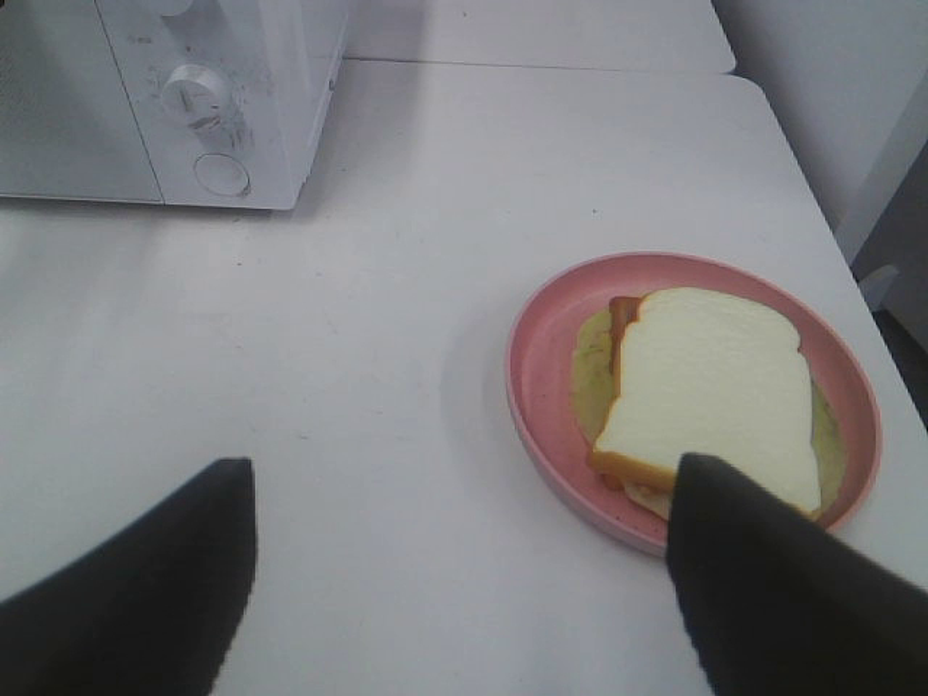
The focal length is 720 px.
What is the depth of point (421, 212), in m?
0.550
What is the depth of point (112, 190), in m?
0.513
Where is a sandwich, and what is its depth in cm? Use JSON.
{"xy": [711, 390], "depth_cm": 38.5}
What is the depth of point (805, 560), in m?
0.085
